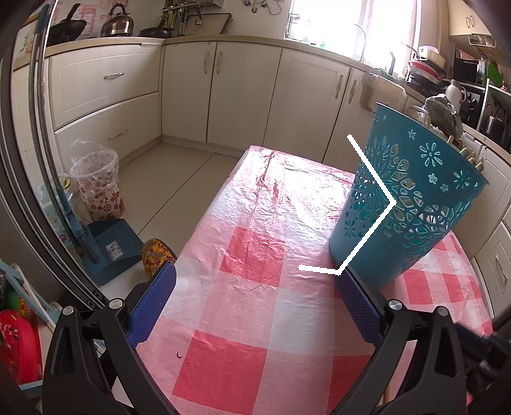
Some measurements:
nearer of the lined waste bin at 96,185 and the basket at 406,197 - the basket
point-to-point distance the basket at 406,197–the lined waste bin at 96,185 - 0.805 metres
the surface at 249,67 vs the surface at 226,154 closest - the surface at 249,67
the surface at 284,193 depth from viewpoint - 0.269 metres
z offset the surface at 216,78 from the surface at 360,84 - 0.168 metres
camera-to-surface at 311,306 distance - 0.151 metres
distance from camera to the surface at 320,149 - 1.075 metres
